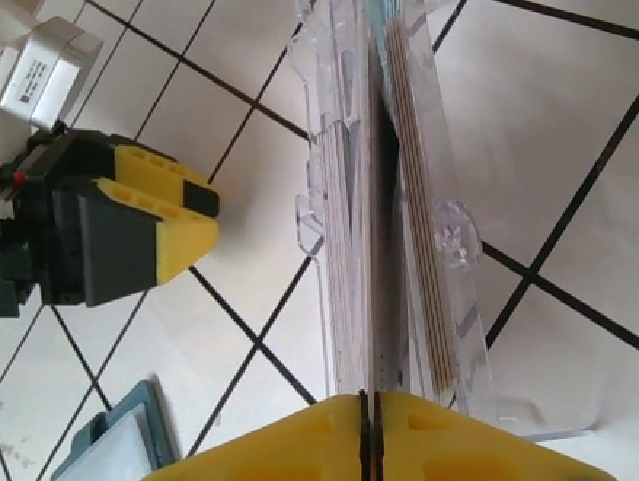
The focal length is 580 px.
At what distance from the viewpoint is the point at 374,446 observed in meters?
0.08

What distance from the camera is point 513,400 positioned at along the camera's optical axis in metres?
0.21

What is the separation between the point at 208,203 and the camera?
33.5cm

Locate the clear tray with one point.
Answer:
(456,238)

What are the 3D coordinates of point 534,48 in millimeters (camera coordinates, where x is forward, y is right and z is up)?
(235, 92, 81)

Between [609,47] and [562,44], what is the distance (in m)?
0.02

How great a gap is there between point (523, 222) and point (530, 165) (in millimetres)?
24

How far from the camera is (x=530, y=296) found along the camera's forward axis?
212 mm

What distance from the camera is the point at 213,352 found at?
313 mm

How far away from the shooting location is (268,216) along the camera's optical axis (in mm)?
312

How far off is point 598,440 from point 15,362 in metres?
0.41

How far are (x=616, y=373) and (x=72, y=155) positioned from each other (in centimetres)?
26.9

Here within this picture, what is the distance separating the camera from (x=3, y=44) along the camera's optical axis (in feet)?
0.88

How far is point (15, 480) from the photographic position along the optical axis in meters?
0.40

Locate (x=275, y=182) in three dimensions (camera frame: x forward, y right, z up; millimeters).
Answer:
(316, -23, 32)

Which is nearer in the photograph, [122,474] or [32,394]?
[122,474]

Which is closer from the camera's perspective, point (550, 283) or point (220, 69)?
point (550, 283)

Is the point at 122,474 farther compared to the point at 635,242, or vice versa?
the point at 122,474
